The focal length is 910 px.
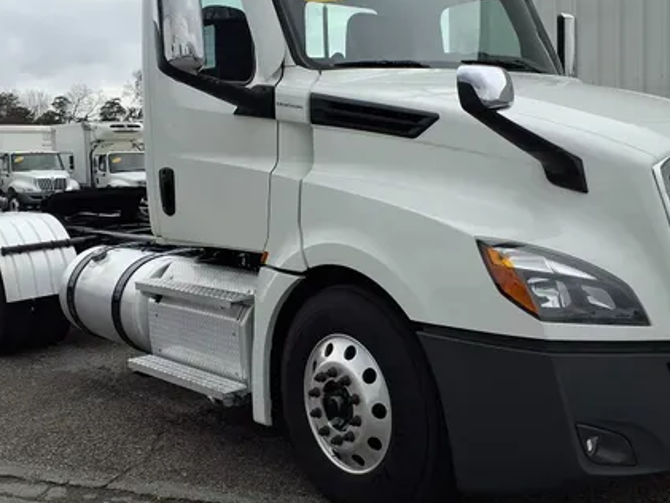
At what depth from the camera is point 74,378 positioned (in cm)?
646

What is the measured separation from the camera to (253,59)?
166 inches

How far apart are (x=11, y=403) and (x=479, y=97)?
3.99 meters

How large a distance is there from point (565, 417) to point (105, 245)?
14.0ft

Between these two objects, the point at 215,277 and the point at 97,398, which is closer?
the point at 215,277

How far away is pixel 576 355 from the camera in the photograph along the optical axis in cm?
302

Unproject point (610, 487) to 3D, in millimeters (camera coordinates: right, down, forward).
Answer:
(1237, 1061, 4096)

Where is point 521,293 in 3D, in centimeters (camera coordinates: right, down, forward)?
(63, 14, 306)

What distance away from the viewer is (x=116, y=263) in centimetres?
595

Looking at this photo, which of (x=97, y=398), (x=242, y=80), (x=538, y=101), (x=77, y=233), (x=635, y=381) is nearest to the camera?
(x=635, y=381)

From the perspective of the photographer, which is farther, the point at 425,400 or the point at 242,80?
the point at 242,80

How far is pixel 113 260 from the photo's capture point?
19.8ft

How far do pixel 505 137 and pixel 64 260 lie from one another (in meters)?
4.70

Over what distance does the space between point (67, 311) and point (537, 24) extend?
374 centimetres

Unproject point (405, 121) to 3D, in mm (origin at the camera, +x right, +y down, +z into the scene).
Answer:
(278, -514, 3596)

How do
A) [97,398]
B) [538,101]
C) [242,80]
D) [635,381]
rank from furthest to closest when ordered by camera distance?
[97,398]
[242,80]
[538,101]
[635,381]

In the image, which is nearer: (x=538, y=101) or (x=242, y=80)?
(x=538, y=101)

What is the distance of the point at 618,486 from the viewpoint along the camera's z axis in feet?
13.4

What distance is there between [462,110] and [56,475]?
107 inches

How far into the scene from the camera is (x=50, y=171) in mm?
30041

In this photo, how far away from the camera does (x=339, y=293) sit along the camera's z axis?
3.70m

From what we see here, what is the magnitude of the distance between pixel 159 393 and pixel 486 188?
3.31 meters

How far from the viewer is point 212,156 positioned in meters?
4.51
